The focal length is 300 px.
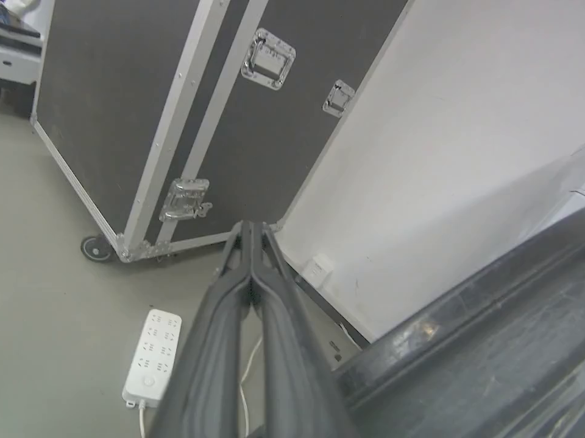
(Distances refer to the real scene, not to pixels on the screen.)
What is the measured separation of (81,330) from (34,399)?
0.20 metres

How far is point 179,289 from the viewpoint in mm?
1031

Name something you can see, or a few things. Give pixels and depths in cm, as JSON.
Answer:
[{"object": "white power strip", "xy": [153, 350], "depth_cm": 75.3}]

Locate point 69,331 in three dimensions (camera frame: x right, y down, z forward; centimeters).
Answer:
(-57.6, 29.5, 70.0)

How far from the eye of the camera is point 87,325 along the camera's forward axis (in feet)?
2.43

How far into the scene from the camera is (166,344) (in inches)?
30.97

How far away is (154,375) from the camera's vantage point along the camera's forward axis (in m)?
0.70

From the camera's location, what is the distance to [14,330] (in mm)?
633

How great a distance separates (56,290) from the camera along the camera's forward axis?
0.78 m

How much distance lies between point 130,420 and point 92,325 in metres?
0.29

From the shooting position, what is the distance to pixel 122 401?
62.6cm

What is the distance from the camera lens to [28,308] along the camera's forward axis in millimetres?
697

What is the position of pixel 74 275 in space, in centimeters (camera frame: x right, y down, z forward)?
(-68.7, 18.3, 85.7)
